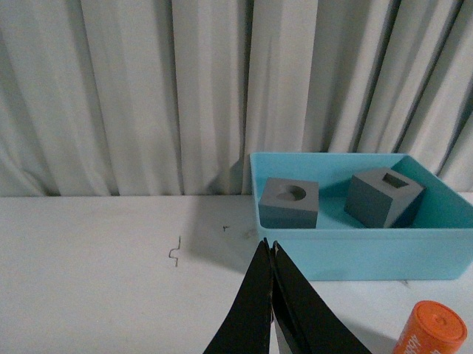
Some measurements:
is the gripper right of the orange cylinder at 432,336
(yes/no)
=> no
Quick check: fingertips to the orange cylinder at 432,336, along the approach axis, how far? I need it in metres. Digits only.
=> 0.085
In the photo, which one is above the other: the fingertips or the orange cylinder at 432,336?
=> the fingertips
